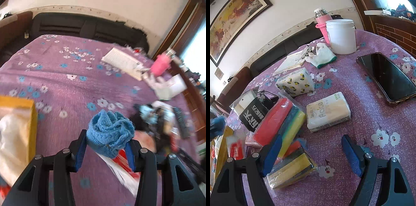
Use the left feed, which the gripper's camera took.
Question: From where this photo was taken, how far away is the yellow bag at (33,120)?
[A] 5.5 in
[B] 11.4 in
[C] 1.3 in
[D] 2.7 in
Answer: A

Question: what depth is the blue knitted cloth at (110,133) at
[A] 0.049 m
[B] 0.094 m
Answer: B

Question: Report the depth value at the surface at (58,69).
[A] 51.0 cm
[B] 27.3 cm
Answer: B

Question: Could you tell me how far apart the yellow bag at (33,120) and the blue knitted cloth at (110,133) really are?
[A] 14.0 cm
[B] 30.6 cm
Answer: A

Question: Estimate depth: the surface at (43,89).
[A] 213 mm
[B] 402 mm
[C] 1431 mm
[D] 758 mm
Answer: A

